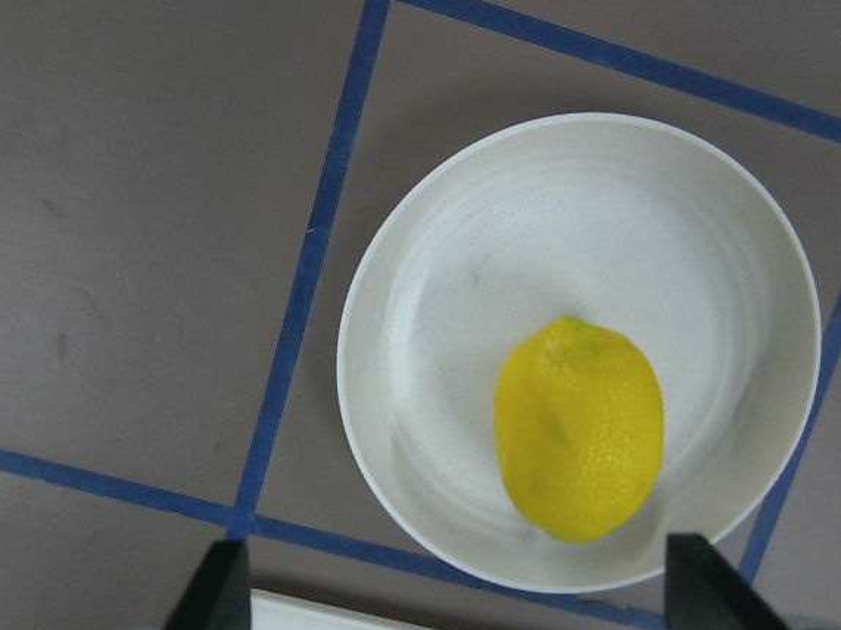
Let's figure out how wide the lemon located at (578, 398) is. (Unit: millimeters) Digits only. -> 61
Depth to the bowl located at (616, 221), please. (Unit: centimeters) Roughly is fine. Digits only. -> 29
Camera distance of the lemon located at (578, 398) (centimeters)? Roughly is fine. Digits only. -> 24
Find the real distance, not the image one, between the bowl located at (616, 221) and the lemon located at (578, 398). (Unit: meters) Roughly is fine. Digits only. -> 0.09
